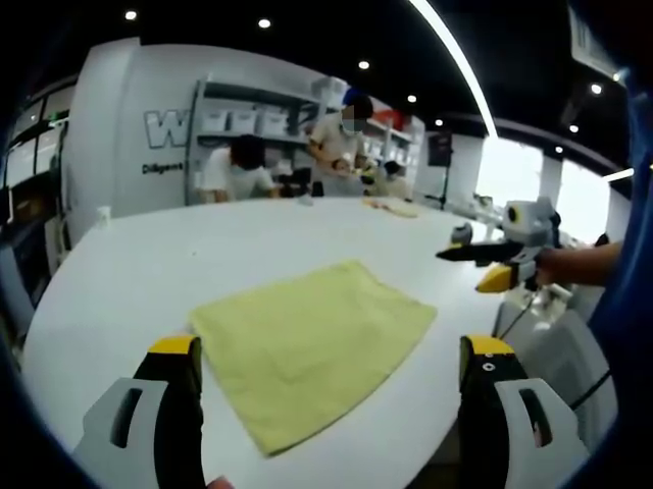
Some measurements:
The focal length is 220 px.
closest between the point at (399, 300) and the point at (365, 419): point at (365, 419)
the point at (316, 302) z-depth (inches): 14.6
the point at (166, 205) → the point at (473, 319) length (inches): 110.3
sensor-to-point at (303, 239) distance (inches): 26.2
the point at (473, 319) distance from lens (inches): 14.1
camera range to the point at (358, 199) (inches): 67.2
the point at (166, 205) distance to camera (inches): 77.0
